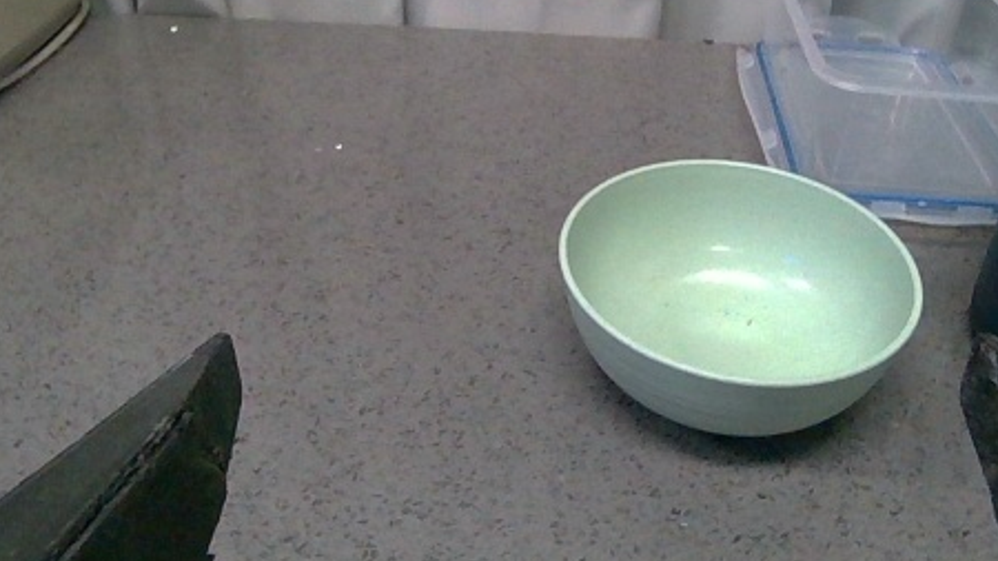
Which vertical rule-of-thirds line is the green bowl located at (x=744, y=298) farther from: right or left?
=> left
If something struck the green bowl located at (x=744, y=298) on its left as seen in the photo, would the green bowl located at (x=744, y=298) move toward the middle or the edge of the frame?
=> the edge
